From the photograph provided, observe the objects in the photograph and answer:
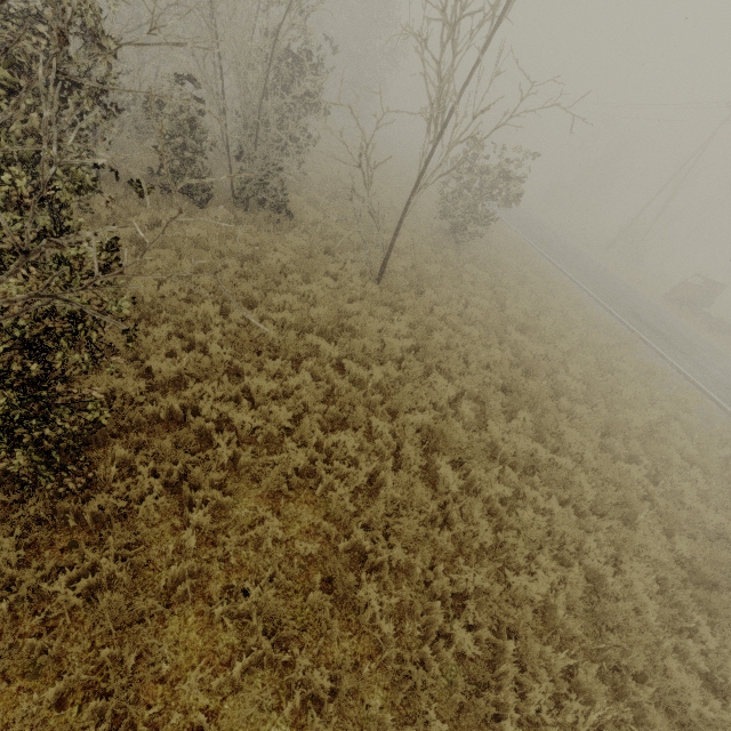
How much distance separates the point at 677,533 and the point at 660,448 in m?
2.59

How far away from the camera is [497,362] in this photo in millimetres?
10062

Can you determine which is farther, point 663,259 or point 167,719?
point 663,259

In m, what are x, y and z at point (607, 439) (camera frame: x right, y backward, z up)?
(6.21, -9.40, -1.89)

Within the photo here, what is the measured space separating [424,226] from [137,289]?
14792mm

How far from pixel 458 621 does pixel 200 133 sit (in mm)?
12420

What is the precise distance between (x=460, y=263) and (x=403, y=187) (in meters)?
11.2

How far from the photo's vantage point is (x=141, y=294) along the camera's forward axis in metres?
7.35

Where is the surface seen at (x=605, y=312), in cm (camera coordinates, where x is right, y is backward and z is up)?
(1217, -1850, 269)

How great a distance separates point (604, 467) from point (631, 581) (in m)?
2.36

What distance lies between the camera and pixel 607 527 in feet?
23.4

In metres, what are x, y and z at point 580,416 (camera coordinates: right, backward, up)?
(5.75, -9.76, -1.36)

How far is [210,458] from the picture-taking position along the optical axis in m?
5.27

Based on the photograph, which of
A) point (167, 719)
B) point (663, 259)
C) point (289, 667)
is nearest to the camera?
point (167, 719)

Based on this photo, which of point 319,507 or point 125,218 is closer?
point 319,507

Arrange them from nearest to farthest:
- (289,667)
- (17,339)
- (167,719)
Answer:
(17,339) → (167,719) → (289,667)

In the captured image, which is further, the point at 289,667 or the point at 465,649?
the point at 465,649

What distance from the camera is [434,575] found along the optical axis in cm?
530

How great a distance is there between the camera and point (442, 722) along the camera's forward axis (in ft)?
13.5

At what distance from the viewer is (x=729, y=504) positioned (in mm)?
8258

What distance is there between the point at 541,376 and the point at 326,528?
7659 mm

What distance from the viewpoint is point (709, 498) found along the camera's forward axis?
901 centimetres
